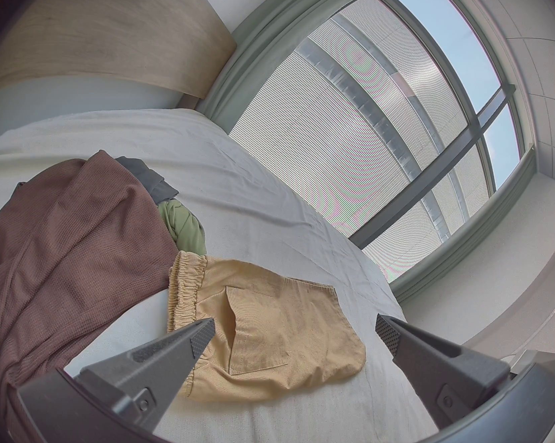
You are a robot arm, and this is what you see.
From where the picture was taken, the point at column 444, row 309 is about 115.7 cm away.
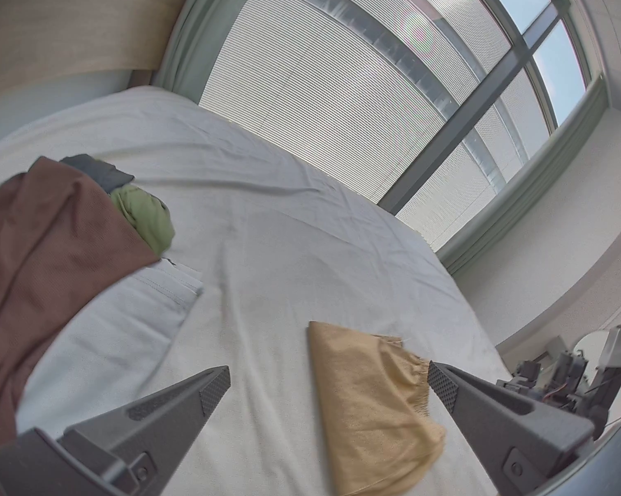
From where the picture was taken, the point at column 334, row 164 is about 127.0 cm away.
